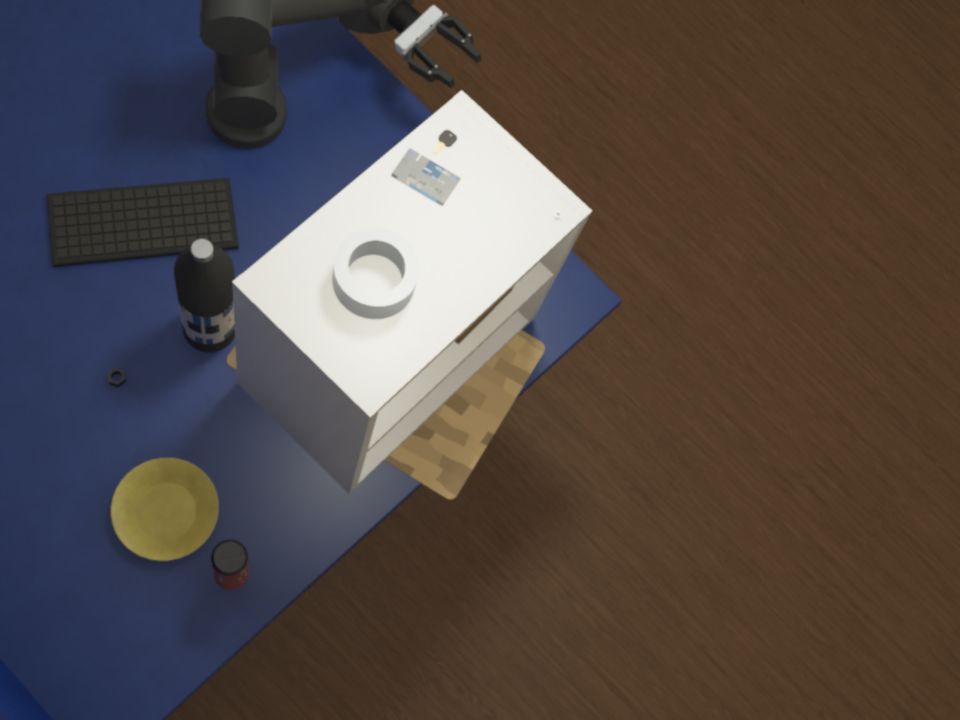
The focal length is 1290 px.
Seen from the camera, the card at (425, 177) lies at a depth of 1.80 meters.
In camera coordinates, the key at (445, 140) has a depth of 1.83 meters.
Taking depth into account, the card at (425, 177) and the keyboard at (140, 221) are 0.60 meters apart.
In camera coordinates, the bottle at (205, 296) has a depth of 1.89 meters.
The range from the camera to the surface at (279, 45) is 2.32 meters.
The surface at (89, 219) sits 2.13 meters from the camera.
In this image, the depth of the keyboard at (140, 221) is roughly 2.14 meters.
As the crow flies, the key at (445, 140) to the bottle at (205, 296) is 0.42 meters.
